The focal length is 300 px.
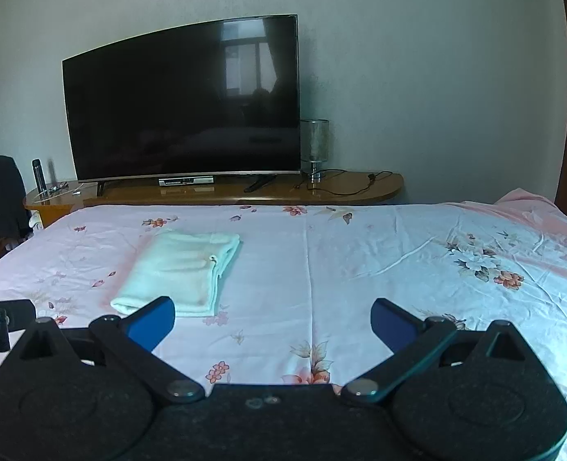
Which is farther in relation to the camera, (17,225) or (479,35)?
(17,225)

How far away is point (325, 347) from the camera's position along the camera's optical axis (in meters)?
0.407

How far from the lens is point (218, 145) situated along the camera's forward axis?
1272mm

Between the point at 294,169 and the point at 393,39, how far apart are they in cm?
84.5

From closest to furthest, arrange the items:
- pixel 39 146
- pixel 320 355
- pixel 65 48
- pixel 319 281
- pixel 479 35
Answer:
pixel 320 355 → pixel 319 281 → pixel 479 35 → pixel 65 48 → pixel 39 146

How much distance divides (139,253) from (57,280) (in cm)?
20.9

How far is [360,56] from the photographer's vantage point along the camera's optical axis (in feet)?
4.183

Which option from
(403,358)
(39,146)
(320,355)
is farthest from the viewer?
(39,146)

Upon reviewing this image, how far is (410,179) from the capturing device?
1.488 metres

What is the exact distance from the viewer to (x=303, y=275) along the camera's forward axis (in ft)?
1.879

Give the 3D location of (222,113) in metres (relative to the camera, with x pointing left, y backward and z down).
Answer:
(0.256, -1.209, -0.496)

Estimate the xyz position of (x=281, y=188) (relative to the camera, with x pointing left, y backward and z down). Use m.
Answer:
(0.007, -1.284, -0.178)

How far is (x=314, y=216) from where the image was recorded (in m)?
0.818

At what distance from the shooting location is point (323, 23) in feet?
4.025

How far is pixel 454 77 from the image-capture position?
4.093ft

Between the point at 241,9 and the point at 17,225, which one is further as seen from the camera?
the point at 17,225

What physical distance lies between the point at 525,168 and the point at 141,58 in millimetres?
2129

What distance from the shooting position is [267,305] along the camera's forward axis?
1.619 ft

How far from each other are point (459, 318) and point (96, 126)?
1.602 meters

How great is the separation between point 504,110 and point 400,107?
2.150 ft

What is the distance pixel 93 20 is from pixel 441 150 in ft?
6.970

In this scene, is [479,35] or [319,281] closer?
[319,281]

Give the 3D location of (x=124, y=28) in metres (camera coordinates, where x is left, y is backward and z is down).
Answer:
(0.874, -1.245, -1.124)
